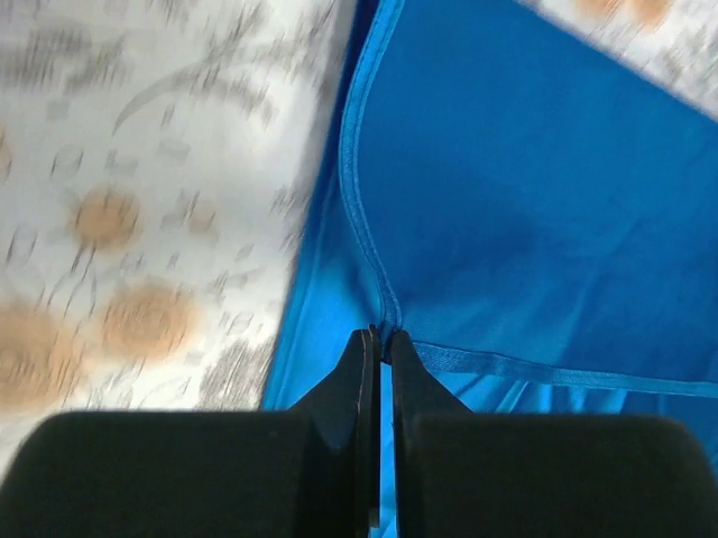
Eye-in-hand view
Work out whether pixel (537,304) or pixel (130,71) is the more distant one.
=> pixel (537,304)
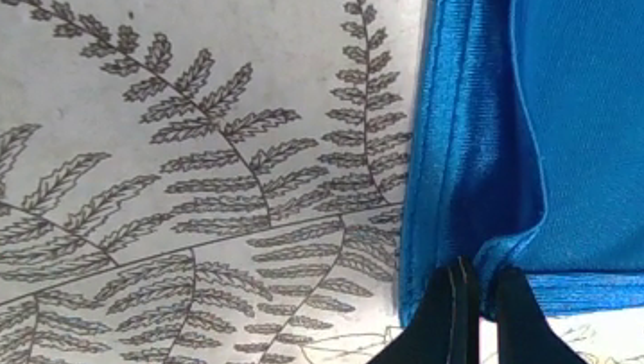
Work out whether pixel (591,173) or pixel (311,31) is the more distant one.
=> pixel (591,173)
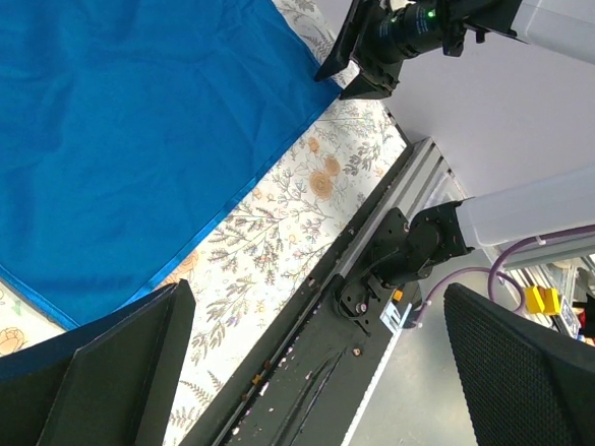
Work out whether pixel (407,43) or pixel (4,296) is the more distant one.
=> pixel (407,43)
